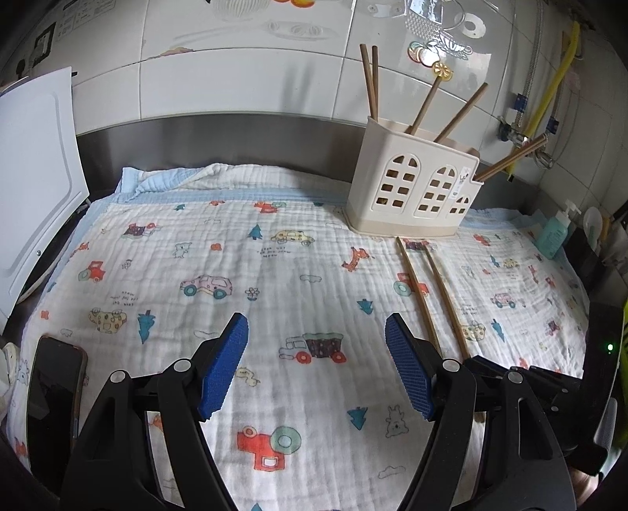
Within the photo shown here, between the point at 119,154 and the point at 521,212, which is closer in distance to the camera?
the point at 119,154

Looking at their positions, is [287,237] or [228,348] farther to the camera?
[287,237]

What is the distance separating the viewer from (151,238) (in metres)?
0.241

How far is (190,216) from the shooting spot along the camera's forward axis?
0.926 feet

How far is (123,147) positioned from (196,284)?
31.5cm

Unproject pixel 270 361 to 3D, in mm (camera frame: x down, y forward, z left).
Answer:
(83, 172, 36)

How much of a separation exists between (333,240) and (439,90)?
0.340 metres

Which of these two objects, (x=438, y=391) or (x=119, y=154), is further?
(x=119, y=154)

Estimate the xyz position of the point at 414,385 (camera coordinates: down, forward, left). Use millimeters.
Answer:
(50, 77, -37)

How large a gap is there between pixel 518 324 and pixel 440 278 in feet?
0.474

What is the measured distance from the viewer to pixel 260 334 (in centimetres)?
18.8

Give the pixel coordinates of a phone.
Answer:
(54,377)

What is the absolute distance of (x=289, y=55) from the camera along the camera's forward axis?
0.873ft

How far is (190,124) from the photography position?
0.296m

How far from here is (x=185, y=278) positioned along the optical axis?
0.699ft

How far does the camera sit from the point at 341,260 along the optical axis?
270 millimetres

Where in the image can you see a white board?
[35, 168]

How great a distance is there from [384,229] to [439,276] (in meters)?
0.096

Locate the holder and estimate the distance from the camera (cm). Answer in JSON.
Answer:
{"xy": [412, 193], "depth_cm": 27.6}

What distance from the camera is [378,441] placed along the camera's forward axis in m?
0.134
